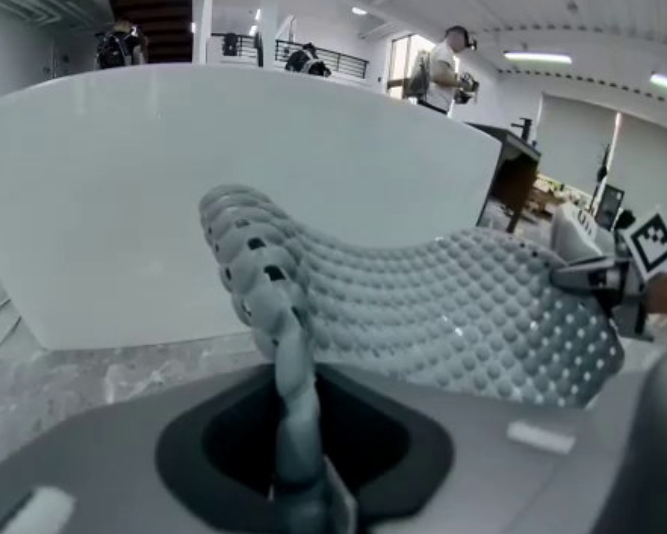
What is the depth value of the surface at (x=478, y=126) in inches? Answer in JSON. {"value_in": 50.1}
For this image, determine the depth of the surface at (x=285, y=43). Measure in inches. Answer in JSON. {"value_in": 210.7}
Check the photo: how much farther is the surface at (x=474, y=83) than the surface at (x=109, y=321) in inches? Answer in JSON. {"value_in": 40.6}
